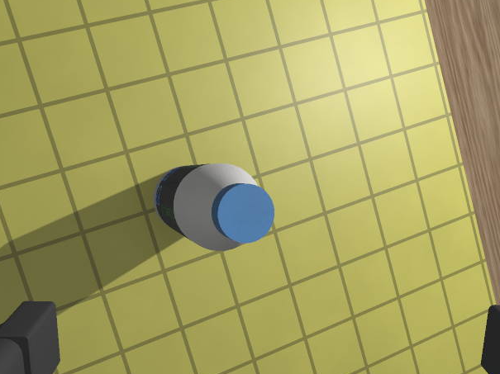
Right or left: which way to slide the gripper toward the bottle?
Left.
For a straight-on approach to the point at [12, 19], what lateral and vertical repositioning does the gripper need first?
169 millimeters to the left, 98 millimeters up.
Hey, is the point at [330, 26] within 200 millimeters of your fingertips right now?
No.
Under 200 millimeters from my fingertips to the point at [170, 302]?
No.
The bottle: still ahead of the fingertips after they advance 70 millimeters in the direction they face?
Yes.
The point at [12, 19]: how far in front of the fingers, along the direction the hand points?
266 millimeters.
